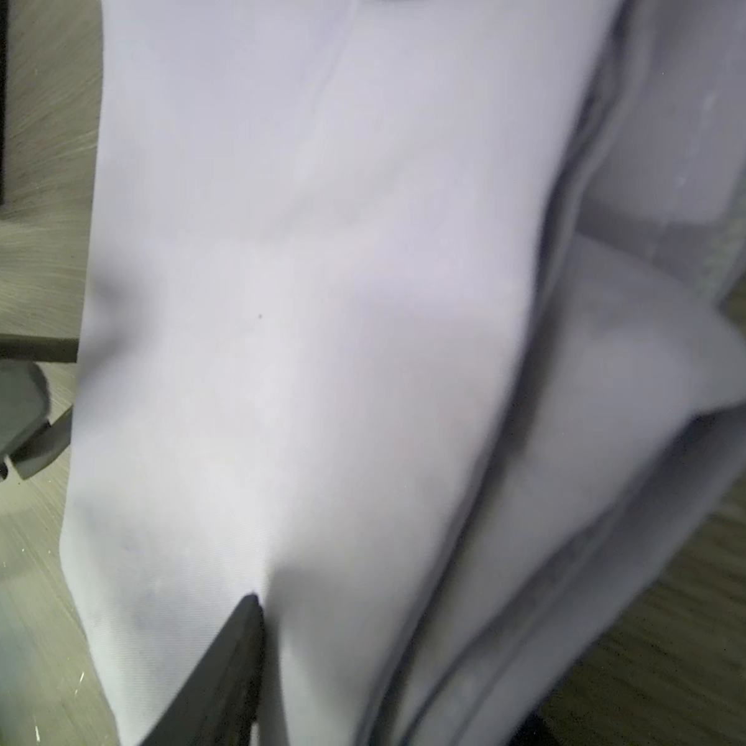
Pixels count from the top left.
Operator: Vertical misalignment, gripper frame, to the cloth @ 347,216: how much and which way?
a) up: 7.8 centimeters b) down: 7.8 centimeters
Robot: a)
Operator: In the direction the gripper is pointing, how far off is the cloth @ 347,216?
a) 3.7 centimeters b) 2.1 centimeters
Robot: b)
